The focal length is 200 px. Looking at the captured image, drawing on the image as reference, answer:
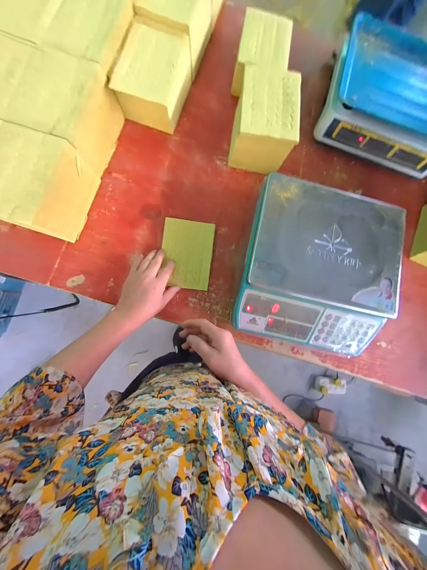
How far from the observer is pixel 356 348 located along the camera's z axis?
16.74 inches

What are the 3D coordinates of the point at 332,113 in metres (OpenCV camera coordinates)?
(0.269, -0.388, 0.453)

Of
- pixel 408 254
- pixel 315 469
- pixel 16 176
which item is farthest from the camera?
pixel 408 254

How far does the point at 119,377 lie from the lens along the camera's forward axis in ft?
3.814

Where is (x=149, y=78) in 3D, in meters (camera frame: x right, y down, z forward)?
(-0.128, -0.412, 0.399)

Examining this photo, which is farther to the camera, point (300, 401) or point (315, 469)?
point (300, 401)

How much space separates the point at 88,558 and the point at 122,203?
0.509 m

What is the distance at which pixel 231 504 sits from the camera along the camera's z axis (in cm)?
13.9

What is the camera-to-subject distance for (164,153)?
48.4cm

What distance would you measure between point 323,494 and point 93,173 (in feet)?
1.968

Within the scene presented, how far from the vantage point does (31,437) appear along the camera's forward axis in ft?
0.751

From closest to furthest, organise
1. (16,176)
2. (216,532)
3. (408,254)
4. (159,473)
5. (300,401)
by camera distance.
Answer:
(216,532) → (159,473) → (16,176) → (408,254) → (300,401)

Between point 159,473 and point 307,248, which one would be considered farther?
point 307,248

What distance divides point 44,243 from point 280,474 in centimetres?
55.9

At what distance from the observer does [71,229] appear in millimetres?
413

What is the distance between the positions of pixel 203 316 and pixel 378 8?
6.205 feet

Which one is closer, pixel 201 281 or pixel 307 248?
pixel 307 248

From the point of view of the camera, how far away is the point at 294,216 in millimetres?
387

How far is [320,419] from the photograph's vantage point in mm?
1097

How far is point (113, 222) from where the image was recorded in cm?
45.2

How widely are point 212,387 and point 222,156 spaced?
0.516 meters

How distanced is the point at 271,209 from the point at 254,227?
4.3 cm

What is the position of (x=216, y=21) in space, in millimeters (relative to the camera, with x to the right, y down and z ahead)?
(7, -716, 547)
